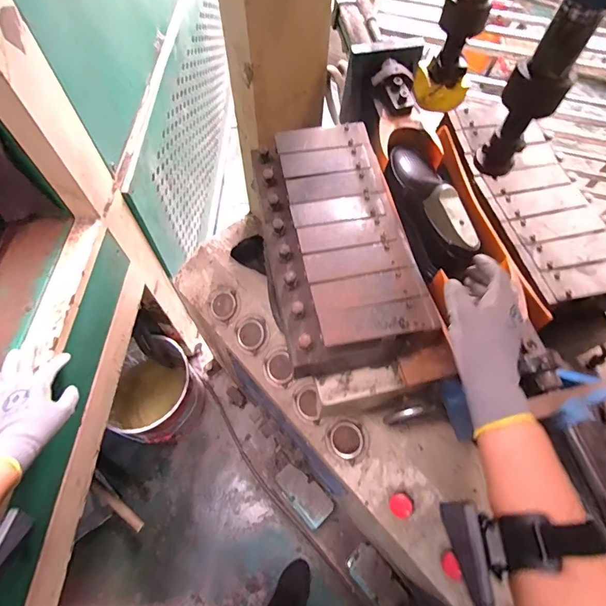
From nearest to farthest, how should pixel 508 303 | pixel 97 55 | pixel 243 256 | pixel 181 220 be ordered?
1. pixel 508 303
2. pixel 97 55
3. pixel 243 256
4. pixel 181 220

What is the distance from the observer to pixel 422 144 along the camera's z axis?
2.296 ft

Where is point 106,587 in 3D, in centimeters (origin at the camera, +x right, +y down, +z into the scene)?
(-63.2, 90.6, 130.3)

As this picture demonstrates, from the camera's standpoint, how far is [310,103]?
2.505 feet

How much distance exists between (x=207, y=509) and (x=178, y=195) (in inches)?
42.69

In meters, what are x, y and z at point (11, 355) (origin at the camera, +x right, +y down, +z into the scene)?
(-0.456, 0.079, 0.611)

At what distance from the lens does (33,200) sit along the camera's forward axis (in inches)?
27.66

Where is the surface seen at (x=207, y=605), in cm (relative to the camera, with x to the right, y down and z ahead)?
(-30.2, 95.1, 128.4)

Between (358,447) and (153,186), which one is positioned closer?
(358,447)

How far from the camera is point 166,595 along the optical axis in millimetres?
1301

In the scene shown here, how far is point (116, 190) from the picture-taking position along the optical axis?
0.808 metres

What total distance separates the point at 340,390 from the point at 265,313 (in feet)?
1.115

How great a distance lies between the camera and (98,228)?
2.419ft

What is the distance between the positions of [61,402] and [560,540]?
0.623m

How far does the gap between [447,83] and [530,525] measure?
0.542m

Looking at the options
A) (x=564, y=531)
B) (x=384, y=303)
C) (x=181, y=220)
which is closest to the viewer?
(x=564, y=531)

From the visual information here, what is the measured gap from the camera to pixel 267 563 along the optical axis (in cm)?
132.4

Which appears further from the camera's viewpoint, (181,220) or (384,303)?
(181,220)

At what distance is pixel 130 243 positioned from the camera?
87.7 cm

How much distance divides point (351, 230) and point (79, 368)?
537 mm

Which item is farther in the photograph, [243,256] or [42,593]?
[243,256]

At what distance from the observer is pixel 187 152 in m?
1.308

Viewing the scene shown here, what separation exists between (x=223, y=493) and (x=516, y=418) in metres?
1.310
